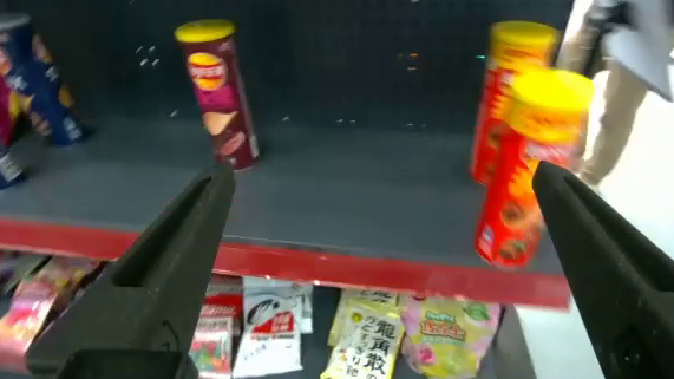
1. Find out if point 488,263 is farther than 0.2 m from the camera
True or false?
True.
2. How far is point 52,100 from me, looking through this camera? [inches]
Roughly 25 in from the viewpoint.
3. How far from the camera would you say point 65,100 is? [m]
I'd say 0.66 m.
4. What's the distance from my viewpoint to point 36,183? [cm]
Point 36,183 sits about 62 cm away.
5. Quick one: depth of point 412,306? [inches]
27 in or so.
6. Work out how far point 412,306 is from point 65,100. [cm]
Roughly 69 cm in a straight line.
